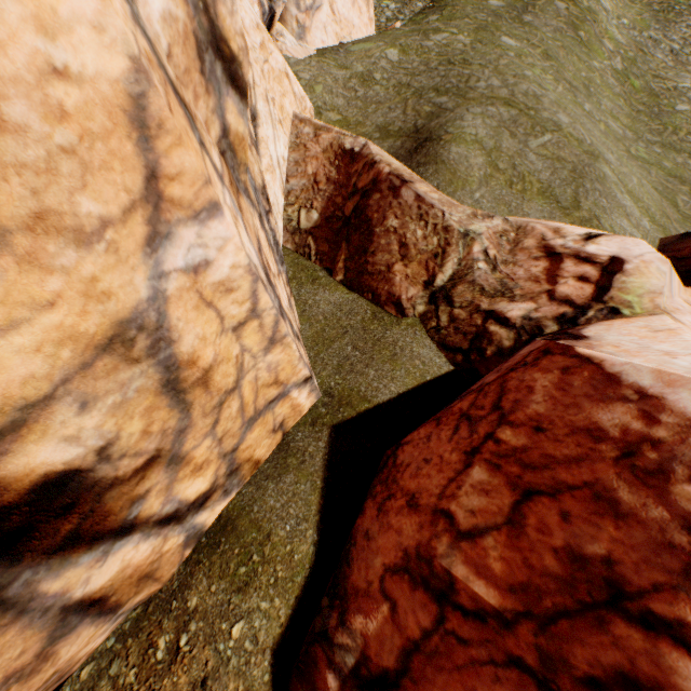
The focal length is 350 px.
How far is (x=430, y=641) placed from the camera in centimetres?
396

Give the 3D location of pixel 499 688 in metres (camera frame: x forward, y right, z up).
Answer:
(3.49, 1.56, -3.46)

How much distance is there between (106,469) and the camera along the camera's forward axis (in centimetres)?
391

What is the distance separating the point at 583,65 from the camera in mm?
20594

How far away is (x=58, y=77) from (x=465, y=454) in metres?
5.84

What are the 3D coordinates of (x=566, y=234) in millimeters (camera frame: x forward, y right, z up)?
(8578, 5482, 2748)

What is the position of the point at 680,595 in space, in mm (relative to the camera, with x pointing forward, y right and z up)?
(2926, 2839, -2117)

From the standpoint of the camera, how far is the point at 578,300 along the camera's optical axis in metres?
7.41

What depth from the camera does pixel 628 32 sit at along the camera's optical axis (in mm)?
26000

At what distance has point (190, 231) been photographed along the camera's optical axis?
4.05 meters

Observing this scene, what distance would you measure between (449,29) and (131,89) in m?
23.5

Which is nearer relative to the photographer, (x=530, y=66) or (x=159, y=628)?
(x=159, y=628)

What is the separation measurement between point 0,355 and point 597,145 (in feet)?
60.1

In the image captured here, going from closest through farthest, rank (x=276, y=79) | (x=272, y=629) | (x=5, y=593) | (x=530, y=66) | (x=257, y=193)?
(x=5, y=593), (x=272, y=629), (x=257, y=193), (x=276, y=79), (x=530, y=66)

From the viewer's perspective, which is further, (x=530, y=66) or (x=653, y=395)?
(x=530, y=66)

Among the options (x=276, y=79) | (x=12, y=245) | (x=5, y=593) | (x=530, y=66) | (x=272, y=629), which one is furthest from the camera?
(x=530, y=66)

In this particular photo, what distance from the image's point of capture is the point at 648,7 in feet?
102

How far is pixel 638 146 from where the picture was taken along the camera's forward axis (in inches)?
679

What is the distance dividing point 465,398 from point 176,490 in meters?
4.74

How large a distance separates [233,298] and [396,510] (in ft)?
13.1

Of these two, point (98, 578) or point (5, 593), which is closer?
point (5, 593)

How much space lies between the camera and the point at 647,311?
6.95m

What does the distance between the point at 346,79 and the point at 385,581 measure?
65.4 ft
